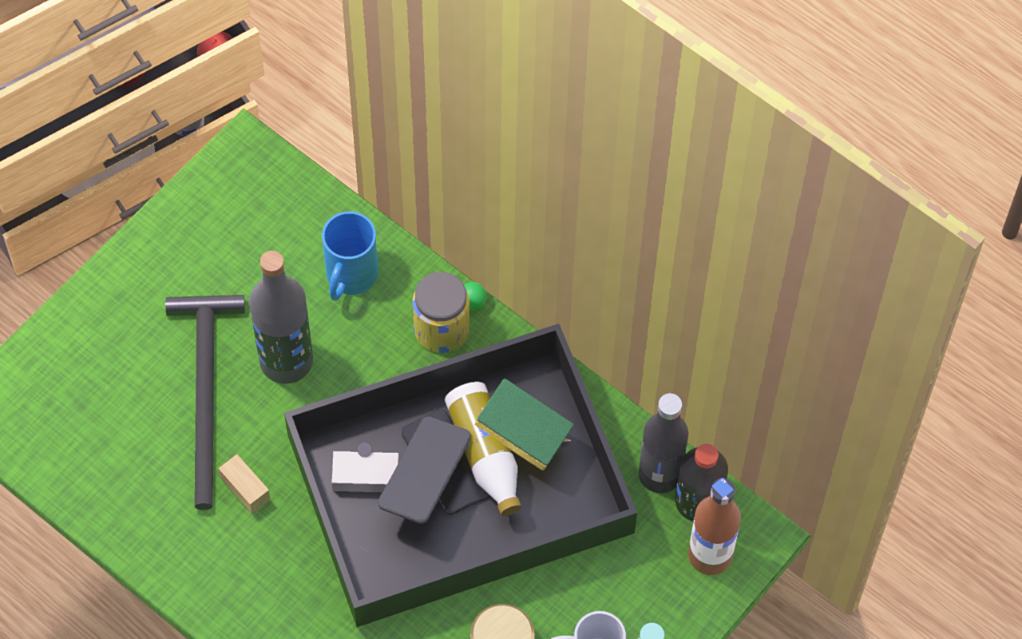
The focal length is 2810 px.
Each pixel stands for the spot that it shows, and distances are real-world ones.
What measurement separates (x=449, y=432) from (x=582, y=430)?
195mm

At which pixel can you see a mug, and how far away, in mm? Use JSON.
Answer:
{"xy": [350, 254], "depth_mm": 4011}

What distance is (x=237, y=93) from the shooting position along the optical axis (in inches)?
190.42

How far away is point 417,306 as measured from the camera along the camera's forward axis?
3.858 m

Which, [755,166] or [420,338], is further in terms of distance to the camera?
[420,338]

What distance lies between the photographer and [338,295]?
394.4 cm

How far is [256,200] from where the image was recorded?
159.56 inches

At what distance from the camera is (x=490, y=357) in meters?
3.884

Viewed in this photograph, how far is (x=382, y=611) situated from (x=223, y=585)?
0.224 meters

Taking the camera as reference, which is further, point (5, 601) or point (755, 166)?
point (5, 601)

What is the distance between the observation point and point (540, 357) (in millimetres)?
3943

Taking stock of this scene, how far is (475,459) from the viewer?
3.817 meters

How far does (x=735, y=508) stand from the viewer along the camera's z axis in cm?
367.4

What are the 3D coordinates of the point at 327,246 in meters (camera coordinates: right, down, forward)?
(-0.258, -0.103, 3.957)

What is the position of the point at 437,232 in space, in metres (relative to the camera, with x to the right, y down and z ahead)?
(-0.120, -0.144, 4.619)

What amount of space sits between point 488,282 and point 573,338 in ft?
0.602

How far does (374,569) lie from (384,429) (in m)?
0.207

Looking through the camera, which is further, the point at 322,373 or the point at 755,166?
the point at 322,373
